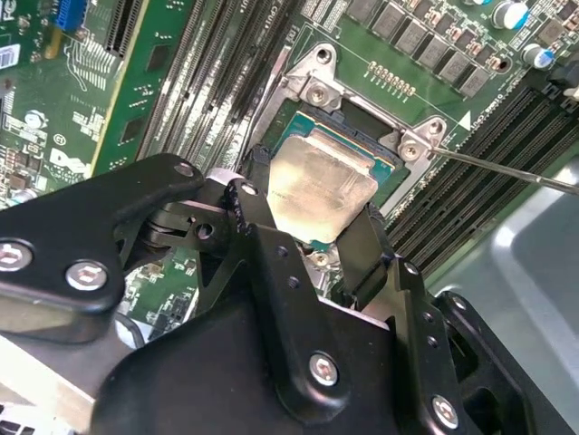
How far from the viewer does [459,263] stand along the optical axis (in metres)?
0.191

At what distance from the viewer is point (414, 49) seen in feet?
0.433

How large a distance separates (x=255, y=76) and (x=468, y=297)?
14.6cm

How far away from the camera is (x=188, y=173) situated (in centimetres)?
10.5

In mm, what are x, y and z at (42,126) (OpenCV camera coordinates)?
(-107, -39, 153)

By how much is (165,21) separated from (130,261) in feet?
0.250

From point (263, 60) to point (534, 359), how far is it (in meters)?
0.157

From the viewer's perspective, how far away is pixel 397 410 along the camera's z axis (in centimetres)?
7.0

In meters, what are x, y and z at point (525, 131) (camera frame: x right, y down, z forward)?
(0.099, -0.036, 0.149)

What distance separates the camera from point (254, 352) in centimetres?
6.6

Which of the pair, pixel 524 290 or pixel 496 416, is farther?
pixel 524 290

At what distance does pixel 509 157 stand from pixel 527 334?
0.246ft

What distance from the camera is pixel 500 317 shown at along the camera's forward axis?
0.525 feet

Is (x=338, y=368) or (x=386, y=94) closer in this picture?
(x=338, y=368)

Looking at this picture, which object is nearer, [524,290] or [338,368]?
[338,368]

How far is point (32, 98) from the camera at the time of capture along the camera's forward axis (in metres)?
0.147

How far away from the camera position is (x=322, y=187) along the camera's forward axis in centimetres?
14.3

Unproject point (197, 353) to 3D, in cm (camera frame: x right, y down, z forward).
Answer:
(-1.5, 2.3, 6.0)

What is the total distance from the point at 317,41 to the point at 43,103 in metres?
0.116

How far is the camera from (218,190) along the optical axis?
115 mm

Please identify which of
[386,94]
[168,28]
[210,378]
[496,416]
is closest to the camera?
[210,378]

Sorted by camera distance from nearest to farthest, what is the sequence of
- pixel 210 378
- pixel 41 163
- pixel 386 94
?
1. pixel 210 378
2. pixel 386 94
3. pixel 41 163
